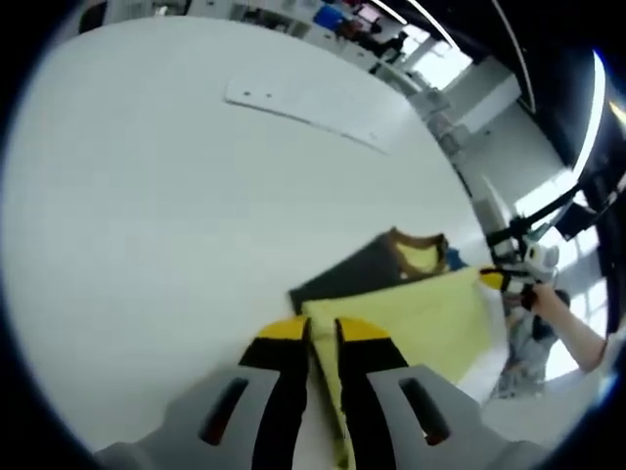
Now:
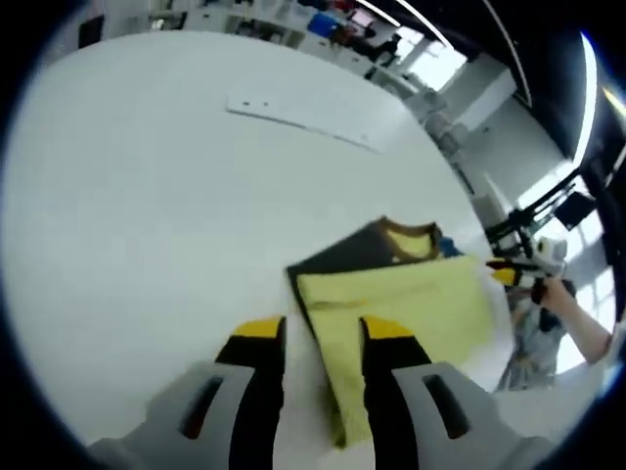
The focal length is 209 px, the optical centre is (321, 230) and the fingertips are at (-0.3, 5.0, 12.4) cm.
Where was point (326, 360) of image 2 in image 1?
[327, 381]
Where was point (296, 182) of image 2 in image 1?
[300, 187]
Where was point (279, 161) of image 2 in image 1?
[282, 161]
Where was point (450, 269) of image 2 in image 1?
[455, 283]
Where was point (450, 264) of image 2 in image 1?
[455, 278]
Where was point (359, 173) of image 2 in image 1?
[367, 177]
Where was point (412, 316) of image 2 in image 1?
[417, 333]
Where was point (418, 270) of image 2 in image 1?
[425, 287]
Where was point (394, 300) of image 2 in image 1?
[401, 320]
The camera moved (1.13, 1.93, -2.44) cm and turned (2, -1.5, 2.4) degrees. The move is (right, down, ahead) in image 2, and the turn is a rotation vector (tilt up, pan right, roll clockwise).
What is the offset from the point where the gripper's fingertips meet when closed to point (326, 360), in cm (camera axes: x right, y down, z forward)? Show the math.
In image 1: (327, 381)
Lens distortion: too large to triangulate
Depth ≈ 14.2 cm
Right of the camera ≈ 0.4 cm
Down from the camera ≈ 10.3 cm
From the fingertips = (right, down, depth) - fingertips = (0.4, 10.3, 14.2) - (-0.3, 5.0, 12.4) = (0.7, 5.3, 1.8) cm
Between the fingers? no
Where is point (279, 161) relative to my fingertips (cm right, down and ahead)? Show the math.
In image 1: (282, 161)
Lens distortion: too large to triangulate
Depth ≈ 23.3 cm
Right of the camera ≈ -4.9 cm
Down from the camera ≈ -8.2 cm
From the fingertips = (right, down, depth) - fingertips = (-4.9, -8.2, 23.3) - (-0.3, 5.0, 12.4) = (-4.6, -13.2, 10.9) cm
Between the fingers? no
